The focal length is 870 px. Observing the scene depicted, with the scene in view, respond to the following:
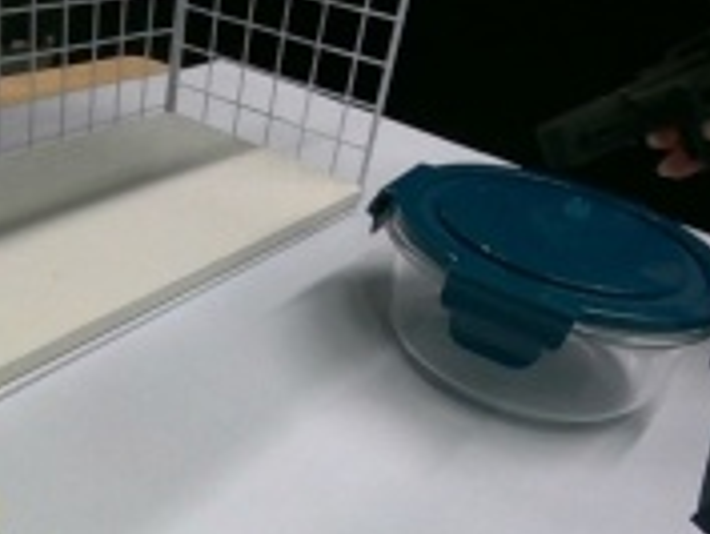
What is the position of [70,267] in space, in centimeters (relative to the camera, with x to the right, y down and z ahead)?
(-13.1, 0.0, 38.6)

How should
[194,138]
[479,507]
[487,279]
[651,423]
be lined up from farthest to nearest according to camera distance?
[194,138]
[651,423]
[487,279]
[479,507]

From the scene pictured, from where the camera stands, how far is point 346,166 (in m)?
0.613

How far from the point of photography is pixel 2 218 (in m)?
0.412

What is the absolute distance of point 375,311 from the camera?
442 mm

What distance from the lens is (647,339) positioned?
36.6 cm

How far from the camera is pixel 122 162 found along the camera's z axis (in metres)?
0.504

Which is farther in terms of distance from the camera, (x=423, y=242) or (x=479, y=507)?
(x=423, y=242)

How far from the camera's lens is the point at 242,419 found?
0.340 metres

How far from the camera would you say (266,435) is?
33.6 cm

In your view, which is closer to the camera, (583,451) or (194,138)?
(583,451)

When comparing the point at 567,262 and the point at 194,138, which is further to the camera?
the point at 194,138

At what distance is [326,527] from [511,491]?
8.1 centimetres

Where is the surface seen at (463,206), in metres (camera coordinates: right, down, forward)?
(0.047, -0.027, 0.415)

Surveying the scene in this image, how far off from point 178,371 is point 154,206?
0.133 m

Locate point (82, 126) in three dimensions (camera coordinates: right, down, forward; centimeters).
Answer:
(-18.0, -9.4, 56.2)

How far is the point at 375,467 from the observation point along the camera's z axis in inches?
13.14

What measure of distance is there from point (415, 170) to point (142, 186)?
0.151 metres

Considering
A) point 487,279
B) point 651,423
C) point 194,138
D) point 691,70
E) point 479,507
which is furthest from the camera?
point 194,138

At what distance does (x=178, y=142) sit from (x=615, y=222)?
267mm

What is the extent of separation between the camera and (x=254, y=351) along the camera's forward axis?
0.385 m

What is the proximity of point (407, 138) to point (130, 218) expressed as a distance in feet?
1.014

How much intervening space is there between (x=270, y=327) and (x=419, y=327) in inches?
2.80
